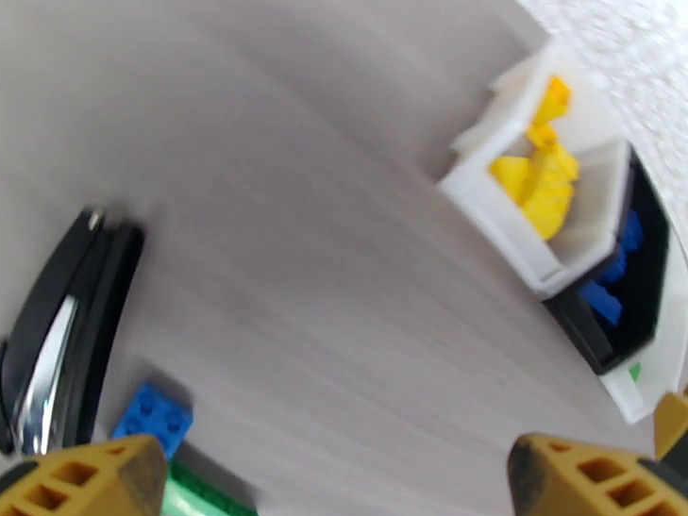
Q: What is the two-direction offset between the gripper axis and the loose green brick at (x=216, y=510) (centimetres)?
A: 5.8 centimetres to the left and 9.9 centimetres down
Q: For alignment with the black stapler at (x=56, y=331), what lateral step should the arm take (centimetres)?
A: 13.3 centimetres to the left
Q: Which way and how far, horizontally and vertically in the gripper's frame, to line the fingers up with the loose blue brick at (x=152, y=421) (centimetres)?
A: 8.9 centimetres to the left and 6.0 centimetres down
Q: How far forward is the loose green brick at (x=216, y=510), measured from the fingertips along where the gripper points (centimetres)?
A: about 3.6 centimetres
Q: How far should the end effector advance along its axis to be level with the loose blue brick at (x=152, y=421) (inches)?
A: about 2.5 inches
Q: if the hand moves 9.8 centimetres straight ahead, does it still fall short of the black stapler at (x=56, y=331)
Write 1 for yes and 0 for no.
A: 0
